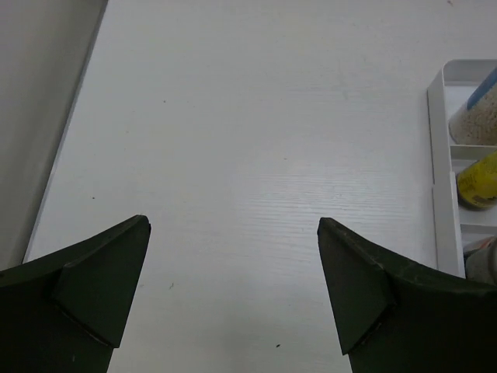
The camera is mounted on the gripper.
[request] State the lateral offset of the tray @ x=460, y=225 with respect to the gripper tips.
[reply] About 20.0 centimeters to the right, I think.
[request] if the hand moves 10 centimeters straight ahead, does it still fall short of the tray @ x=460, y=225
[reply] no
